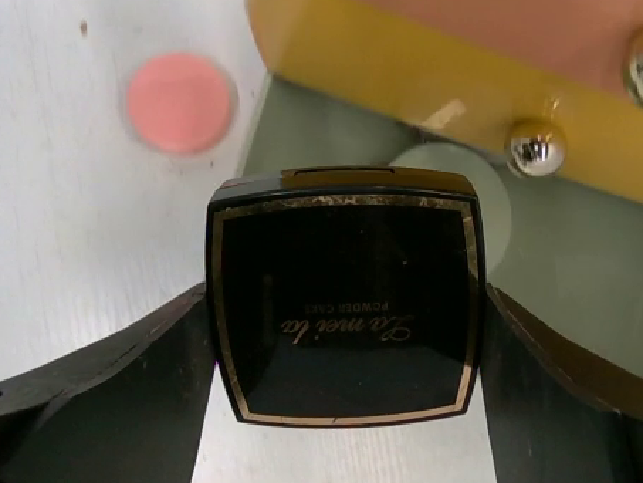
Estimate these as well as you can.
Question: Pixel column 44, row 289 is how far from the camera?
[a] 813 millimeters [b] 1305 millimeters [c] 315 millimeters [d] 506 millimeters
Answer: c

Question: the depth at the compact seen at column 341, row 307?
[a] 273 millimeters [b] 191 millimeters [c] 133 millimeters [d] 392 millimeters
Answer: c

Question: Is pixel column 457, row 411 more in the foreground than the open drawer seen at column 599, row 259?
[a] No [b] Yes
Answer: b

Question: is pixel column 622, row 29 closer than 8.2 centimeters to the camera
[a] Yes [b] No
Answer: b

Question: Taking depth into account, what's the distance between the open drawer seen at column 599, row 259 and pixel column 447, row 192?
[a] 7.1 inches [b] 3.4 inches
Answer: a

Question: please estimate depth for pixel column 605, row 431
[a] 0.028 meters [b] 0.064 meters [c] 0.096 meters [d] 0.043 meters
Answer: b

